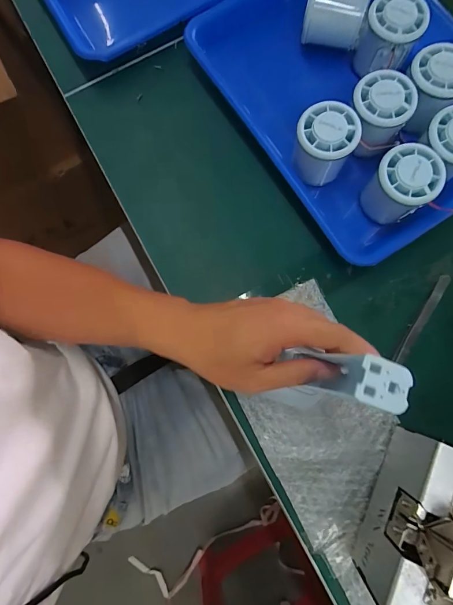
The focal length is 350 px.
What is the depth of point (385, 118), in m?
0.319
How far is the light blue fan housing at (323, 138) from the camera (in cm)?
34.4
